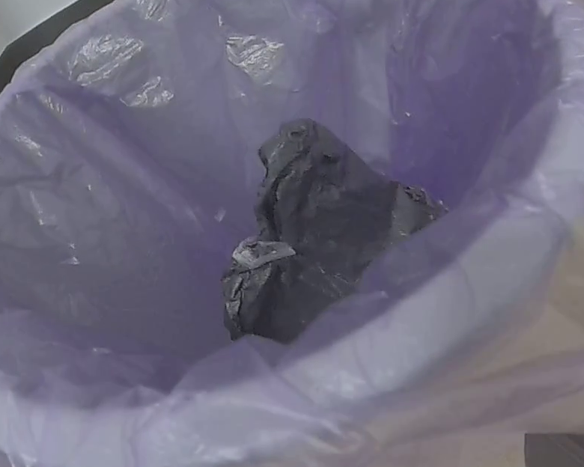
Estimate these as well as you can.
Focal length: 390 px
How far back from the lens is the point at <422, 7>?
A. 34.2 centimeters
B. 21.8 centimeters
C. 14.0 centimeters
C

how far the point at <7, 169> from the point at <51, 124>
3.1 centimeters

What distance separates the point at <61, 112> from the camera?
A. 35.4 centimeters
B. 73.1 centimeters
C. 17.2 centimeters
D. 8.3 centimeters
C

